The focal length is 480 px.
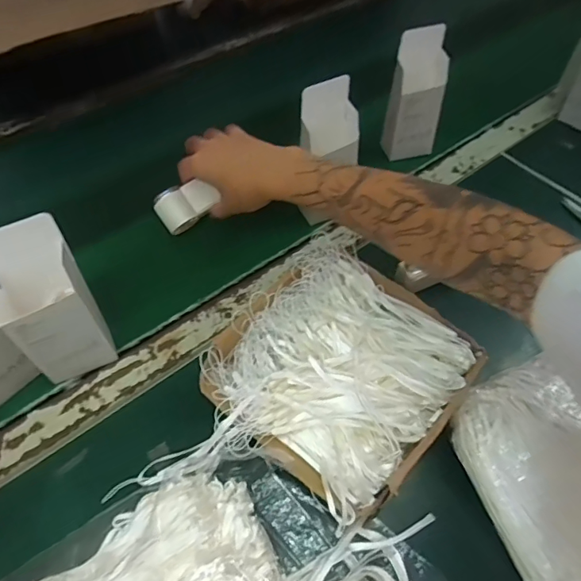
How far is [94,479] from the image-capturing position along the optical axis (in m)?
0.40

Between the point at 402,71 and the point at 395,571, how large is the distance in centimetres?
51.6

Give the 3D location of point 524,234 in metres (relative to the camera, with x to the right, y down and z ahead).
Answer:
(0.160, -0.038, 0.326)

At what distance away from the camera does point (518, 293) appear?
13.47 inches

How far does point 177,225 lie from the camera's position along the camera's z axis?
543 millimetres

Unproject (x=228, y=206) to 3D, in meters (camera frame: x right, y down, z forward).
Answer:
(-0.067, -0.091, 0.516)

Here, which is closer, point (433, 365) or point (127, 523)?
point (127, 523)

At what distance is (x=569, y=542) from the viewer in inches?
13.43

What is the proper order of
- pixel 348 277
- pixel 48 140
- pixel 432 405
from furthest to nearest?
pixel 48 140 > pixel 348 277 > pixel 432 405

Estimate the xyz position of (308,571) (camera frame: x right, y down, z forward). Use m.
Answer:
(0.014, 0.212, 0.361)

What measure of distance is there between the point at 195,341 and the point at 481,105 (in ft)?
3.60

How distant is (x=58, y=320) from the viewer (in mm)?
402

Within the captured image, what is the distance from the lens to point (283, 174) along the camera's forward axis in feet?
1.43

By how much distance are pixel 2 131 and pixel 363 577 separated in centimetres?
70.0

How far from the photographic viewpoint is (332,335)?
0.45m

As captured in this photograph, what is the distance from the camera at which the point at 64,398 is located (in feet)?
1.44

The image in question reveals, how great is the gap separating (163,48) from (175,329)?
603 mm

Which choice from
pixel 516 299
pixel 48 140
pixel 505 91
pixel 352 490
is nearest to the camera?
pixel 516 299

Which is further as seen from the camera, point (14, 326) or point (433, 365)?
point (433, 365)

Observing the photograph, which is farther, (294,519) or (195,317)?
(195,317)

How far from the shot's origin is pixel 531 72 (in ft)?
3.58

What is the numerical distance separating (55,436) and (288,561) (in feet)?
0.74

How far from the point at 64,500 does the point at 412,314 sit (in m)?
0.34
